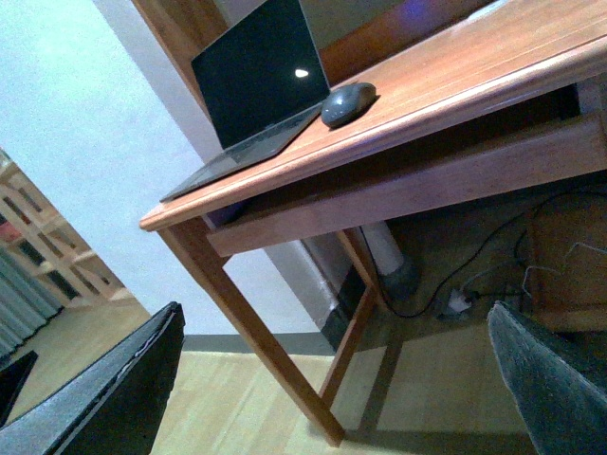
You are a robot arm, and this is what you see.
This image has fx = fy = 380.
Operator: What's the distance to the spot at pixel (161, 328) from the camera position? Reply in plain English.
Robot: Depth: 8.6 centimeters.
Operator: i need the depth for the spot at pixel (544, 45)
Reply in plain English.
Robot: About 32.2 centimeters from the camera.
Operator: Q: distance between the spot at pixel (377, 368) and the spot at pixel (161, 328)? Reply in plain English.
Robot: approx 116.6 centimeters
